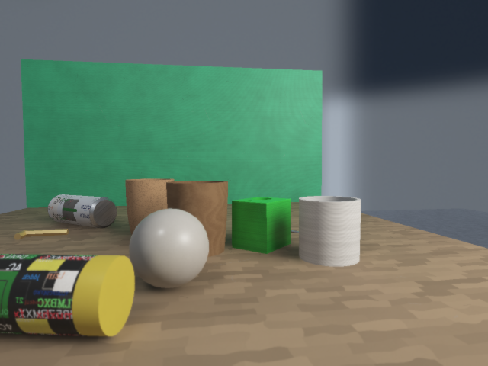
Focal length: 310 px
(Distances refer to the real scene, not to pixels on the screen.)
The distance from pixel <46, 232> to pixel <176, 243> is 13.5 inches.
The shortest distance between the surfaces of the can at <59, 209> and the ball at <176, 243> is 10.7 inches.
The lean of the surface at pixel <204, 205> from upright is 3 degrees.
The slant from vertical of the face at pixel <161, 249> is 13 degrees.
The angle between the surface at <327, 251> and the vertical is 1 degree.
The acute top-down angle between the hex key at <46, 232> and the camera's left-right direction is 13 degrees.
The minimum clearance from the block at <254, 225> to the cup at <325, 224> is 1.2 inches.
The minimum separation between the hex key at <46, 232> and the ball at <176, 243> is 10.4 inches.
